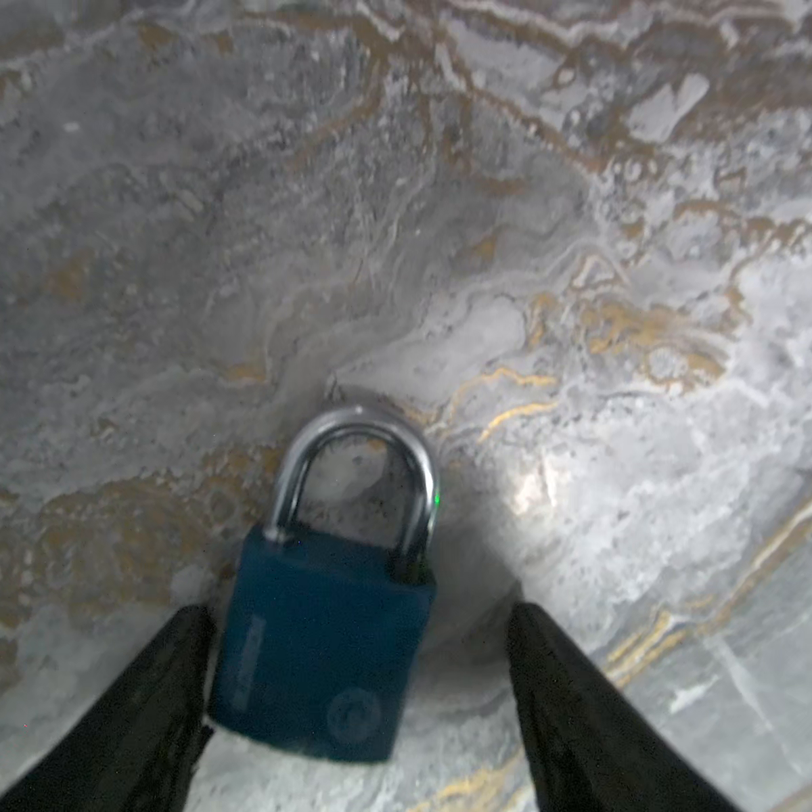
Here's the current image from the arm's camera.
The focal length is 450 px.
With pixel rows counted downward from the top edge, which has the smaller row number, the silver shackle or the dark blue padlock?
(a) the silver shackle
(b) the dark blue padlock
(a)
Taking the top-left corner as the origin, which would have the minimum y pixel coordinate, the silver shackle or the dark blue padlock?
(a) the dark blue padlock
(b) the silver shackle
(b)
